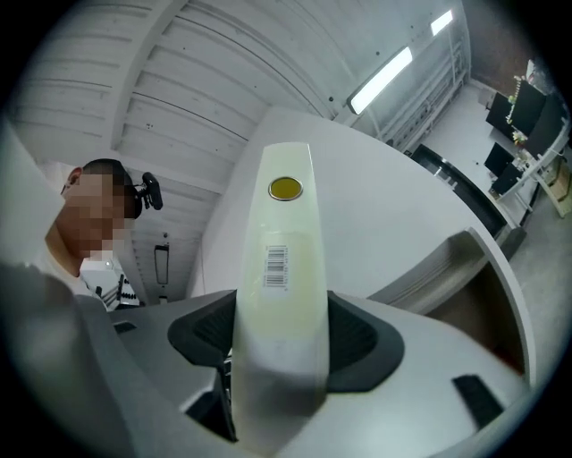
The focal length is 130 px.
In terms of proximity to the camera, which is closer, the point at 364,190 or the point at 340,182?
the point at 364,190

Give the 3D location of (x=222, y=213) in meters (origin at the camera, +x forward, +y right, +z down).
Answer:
(1.358, -0.686, -0.139)

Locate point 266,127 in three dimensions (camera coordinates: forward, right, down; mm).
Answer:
(1023, -171, -867)

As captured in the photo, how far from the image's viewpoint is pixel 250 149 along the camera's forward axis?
3.799 feet

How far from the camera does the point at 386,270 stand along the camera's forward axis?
0.982 feet

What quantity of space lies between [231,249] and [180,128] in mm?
1255

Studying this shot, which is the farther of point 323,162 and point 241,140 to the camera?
point 241,140

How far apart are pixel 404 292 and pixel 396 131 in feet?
9.576

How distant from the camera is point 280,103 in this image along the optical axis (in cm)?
111.2

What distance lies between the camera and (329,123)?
0.531 meters

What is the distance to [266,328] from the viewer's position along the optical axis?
0.072m

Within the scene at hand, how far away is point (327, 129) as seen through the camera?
0.533 meters

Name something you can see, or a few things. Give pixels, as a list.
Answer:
- barcode label (279, 265)

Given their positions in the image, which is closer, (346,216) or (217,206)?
(346,216)

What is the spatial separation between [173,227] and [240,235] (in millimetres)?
1546

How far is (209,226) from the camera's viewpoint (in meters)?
1.689

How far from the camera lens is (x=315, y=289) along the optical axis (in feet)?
0.267

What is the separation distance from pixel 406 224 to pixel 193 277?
2.991 meters
